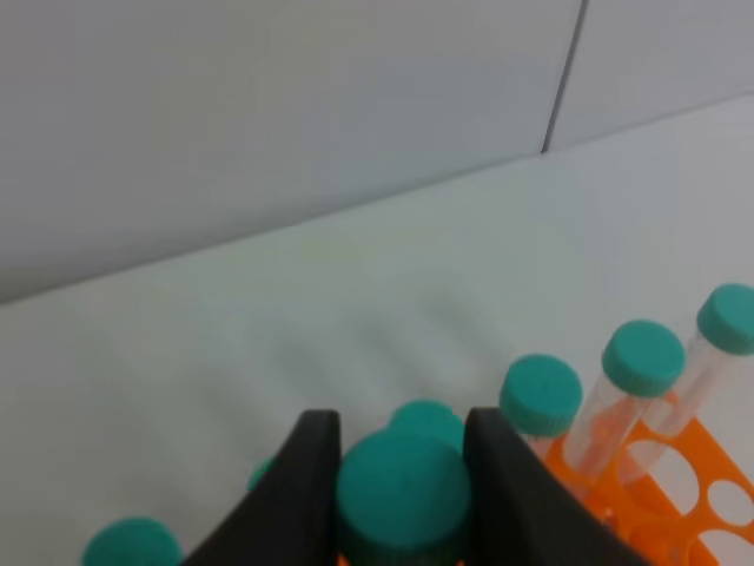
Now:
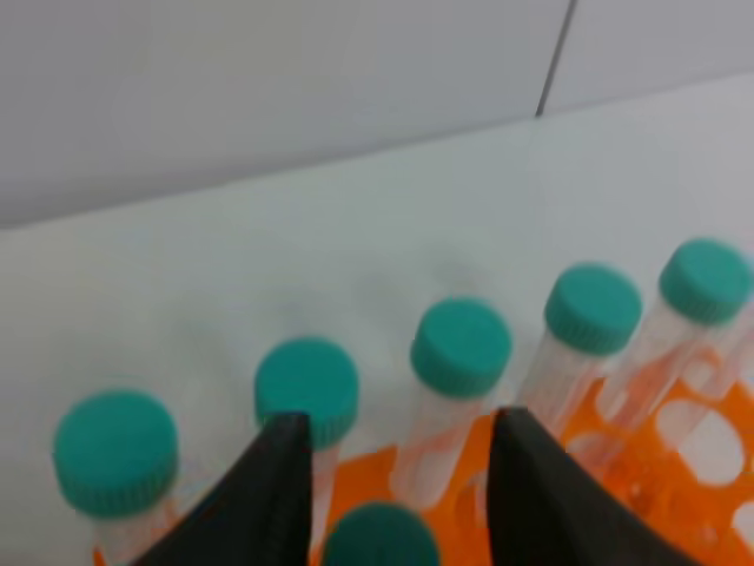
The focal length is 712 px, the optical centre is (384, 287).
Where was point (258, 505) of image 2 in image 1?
on the gripper
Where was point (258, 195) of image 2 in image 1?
[267, 236]
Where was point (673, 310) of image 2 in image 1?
[614, 384]
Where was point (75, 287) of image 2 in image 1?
[104, 336]
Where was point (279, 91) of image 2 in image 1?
[282, 143]
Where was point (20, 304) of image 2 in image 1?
[55, 355]
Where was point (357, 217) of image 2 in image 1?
[359, 254]
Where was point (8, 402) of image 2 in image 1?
[48, 448]
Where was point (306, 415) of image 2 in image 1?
on the gripper
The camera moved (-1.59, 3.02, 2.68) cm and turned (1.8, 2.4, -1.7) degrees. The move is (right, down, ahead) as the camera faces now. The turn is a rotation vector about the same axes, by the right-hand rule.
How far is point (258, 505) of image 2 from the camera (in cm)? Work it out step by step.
Match in image 1: it moves with the camera, so can't triangulate
Depth by eye ≈ 9.0 cm
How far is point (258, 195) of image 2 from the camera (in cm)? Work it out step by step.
Match in image 1: (267, 236)
Lens distortion: small
Corrected for the turn = (267, 236) rotated by (-1.8, -2.4, 1.7) degrees = (238, 254)
Shift in y = 254 − 195 = 59 px
Pixels from centre = 254 − 287 = -33 px
Depth = (focal length × move down − pixels from centre × move ahead) / shift = (712 × 3.02 − (-33) × 2.68) / 59 = (2150.24 − (-88.44)) / 59 = 2238.68 / 59 = 37.9 cm
